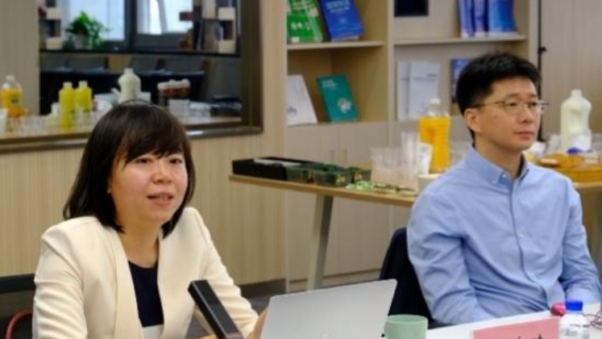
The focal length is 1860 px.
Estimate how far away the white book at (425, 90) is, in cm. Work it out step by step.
Edges: (419, 61), (417, 119)
Real size: about 31.3 cm
Apparent size = sqrt((419 - 417)^2 + (119 - 61)^2) = 58 px
Depth = focal length * real size / apparent size = 1860 * 31.3 / 58 = 1003.8 cm
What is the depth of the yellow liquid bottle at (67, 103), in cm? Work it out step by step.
Edges: (66, 81), (66, 129)
Real size: about 22.3 cm
Apparent size = 129 - 81 = 48 px
Depth = focal length * real size / apparent size = 1860 * 22.3 / 48 = 864.1 cm
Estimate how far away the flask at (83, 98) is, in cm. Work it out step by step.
Edges: (83, 80), (83, 112)
Real size: about 14.9 cm
Apparent size = 112 - 80 = 32 px
Depth = focal length * real size / apparent size = 1860 * 14.9 / 32 = 866.1 cm
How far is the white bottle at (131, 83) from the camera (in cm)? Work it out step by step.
Edges: (129, 67), (129, 101)
Real size: about 16.2 cm
Apparent size = 101 - 67 = 34 px
Depth = focal length * real size / apparent size = 1860 * 16.2 / 34 = 886.2 cm
